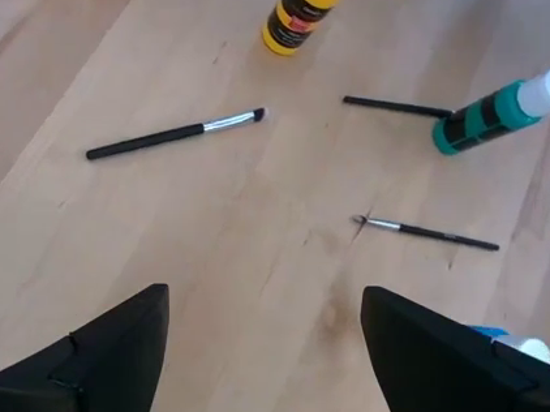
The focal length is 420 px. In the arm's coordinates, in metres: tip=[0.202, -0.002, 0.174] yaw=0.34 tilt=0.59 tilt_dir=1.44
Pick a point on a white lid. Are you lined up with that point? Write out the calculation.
White lid: at (548, 93)
Spot straight below the gripper: (160, 304)
Offset right in the image ≈ 0.235 m
Offset up in the image ≈ 0.136 m
Image right, in the arm's axes = (cos(yaw), sin(yaw)) = (cos(0.34), sin(0.34)) = (0.943, 0.333)
Image up, in the arm's axes = (-sin(yaw), cos(yaw)) = (-0.333, 0.943)
Move = offset right · image right + offset up · image up = 0.235 · (0.943, 0.333) + 0.136 · (-0.333, 0.943) = (0.176, 0.207) m
Goal = tip + move = (0.202, -0.002) + (0.176, 0.207) = (0.378, 0.205) m
Length of the move = √(0.176² + 0.207²) = 0.272 m
Lined up (within 0.02 m)? 0.272 ≥ 0.02, so no
